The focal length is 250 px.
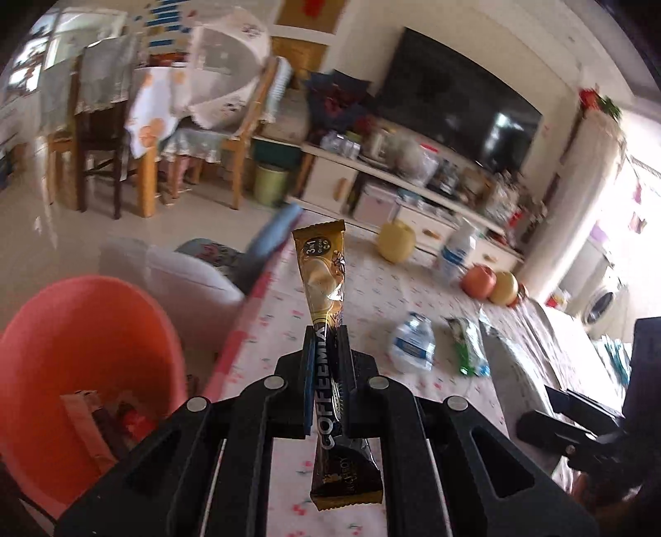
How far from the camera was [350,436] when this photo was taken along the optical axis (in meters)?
0.067

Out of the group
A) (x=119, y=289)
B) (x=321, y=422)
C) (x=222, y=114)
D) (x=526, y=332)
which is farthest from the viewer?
(x=222, y=114)

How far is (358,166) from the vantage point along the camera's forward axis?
132.6cm

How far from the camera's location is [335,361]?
10.5 centimetres

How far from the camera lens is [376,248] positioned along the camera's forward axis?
1.677 ft

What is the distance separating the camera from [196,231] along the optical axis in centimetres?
112.4

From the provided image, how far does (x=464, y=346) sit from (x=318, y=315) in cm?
28.8

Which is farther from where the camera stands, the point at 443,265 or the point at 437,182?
the point at 437,182

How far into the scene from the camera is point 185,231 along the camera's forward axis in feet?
3.580

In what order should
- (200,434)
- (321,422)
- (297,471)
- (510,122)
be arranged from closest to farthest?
(200,434), (321,422), (297,471), (510,122)

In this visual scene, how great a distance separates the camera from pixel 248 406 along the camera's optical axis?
65 millimetres

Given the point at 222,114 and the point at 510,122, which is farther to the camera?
the point at 510,122

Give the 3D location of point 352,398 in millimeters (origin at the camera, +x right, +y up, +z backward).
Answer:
(8, -42, -75)

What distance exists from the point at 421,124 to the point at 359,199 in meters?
0.692

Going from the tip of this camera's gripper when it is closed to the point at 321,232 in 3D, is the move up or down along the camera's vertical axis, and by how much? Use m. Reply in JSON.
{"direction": "up", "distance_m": 0.057}

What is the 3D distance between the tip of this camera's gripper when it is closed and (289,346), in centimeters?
14.1

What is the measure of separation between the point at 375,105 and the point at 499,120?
922 millimetres

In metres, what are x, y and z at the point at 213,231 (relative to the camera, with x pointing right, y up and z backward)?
(-0.566, 0.192, -1.170)

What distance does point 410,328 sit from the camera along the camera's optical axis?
30.9cm

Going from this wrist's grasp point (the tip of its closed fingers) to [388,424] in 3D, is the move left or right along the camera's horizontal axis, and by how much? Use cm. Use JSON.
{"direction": "right", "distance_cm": 1.8}

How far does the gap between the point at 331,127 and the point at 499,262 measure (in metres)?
1.522

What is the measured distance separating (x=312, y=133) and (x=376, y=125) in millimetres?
420

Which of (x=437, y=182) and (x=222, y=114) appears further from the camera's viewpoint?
(x=437, y=182)

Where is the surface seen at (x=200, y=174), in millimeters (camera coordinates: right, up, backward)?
(-907, 688, -1578)

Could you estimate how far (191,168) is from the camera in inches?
58.54

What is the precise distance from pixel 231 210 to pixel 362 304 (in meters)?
1.263

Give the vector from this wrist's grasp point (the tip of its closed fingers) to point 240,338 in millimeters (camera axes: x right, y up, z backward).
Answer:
(-89, -36, -114)
